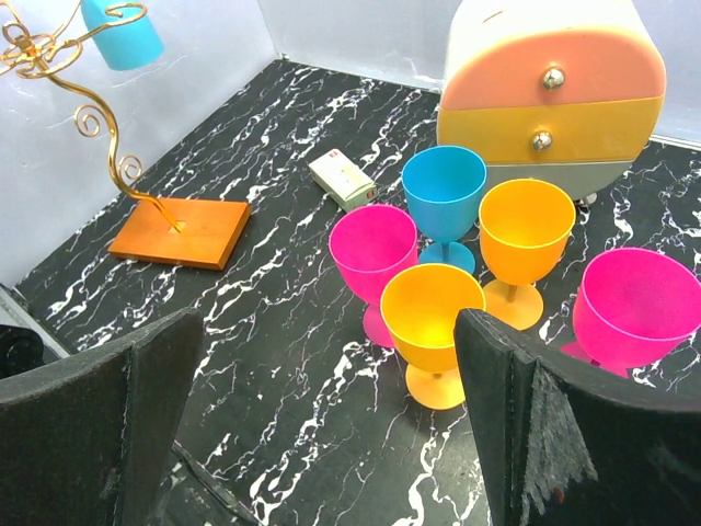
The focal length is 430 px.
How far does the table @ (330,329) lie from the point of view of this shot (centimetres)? 54.9 centimetres
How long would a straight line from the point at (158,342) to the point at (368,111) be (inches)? 29.8 inches
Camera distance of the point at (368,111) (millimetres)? 797 millimetres
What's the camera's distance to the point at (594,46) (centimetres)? 39.8 centimetres
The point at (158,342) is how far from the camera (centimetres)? 11.1 centimetres
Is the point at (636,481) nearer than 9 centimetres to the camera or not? yes
